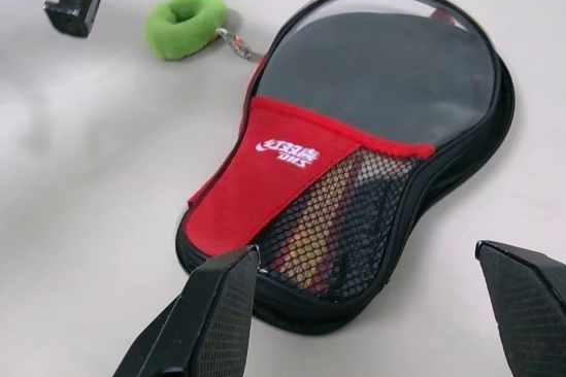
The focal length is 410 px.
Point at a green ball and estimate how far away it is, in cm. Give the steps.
Location: (181, 26)
Edges: (146, 41), (225, 7)
Size in the image = sqrt((225 - 146)^2 + (41 - 7)^2) = 86 px
Real size ≈ 6.9 cm
Depth = focal length * real size / size in the image = 410 * 6.9 / 86 = 32.9 cm
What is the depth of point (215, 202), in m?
0.219
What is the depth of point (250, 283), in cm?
9.6
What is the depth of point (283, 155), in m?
0.230
